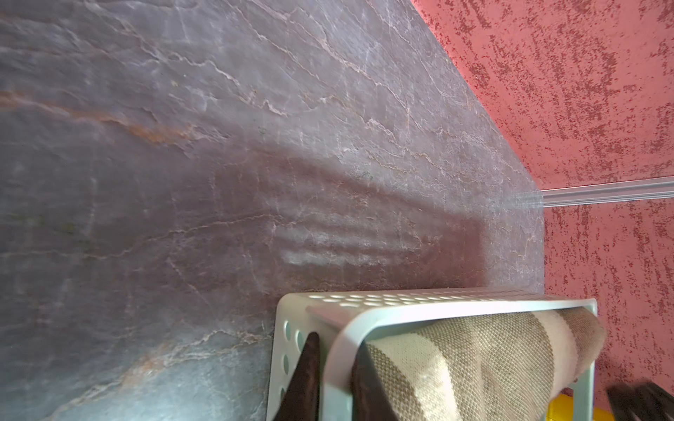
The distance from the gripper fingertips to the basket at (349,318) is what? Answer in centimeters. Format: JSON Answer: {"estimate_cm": 1.8}
